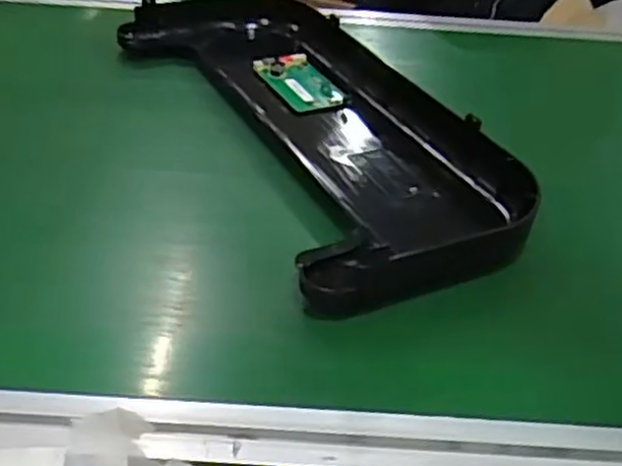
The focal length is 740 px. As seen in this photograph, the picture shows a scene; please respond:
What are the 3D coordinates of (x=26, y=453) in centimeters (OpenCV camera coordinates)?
(-14.3, 11.1, 37.1)

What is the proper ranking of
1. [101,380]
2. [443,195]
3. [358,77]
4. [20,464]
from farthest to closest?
[101,380], [358,77], [443,195], [20,464]

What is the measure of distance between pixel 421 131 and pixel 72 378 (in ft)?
2.536

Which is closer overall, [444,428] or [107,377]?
[444,428]

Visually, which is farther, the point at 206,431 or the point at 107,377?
the point at 107,377

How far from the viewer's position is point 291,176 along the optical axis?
624mm

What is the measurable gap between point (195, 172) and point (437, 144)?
0.625m

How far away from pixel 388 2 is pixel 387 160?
1.840 feet

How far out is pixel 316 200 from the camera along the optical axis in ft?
1.950

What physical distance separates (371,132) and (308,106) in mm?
65

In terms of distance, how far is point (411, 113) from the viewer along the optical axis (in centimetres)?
68.5

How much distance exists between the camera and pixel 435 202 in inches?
24.18

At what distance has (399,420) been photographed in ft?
1.389

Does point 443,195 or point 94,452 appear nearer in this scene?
point 94,452

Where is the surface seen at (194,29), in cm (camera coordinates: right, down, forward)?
(-13.1, -22.9, 84.0)

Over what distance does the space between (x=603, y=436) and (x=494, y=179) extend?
228mm

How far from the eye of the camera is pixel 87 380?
119.7 centimetres

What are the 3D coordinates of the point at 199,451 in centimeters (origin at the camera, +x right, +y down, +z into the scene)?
(-5.9, 11.6, 39.1)

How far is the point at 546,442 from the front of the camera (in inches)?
16.95

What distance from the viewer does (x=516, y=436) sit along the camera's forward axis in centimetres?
42.8

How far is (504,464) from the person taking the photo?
1.396 feet

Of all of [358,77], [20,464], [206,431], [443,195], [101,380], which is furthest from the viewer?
[101,380]

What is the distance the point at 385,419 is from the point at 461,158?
11.01 inches
